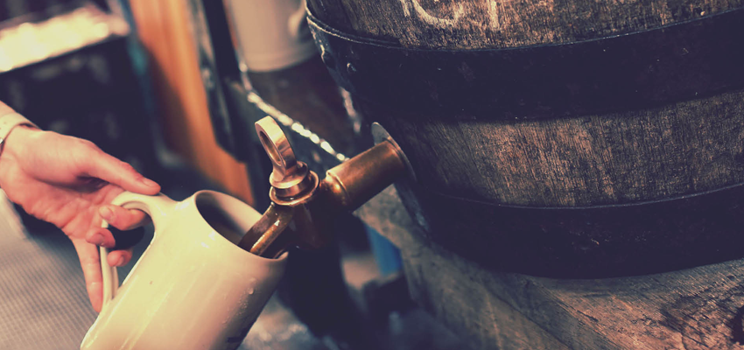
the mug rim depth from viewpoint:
727 mm.
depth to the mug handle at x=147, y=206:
700 mm.
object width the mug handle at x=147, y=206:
39 mm.
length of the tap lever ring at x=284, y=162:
61 mm.
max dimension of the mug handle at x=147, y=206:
98 mm.
